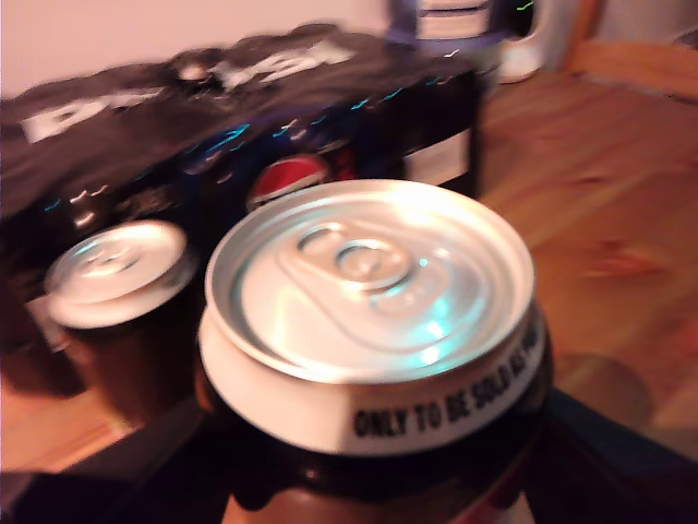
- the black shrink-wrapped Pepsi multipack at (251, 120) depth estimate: 12.6 inches
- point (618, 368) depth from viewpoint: 11.6 inches
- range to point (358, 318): 3.2 inches
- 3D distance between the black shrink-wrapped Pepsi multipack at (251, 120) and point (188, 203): 2.8 inches
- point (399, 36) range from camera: 23.1 inches
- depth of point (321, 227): 4.0 inches
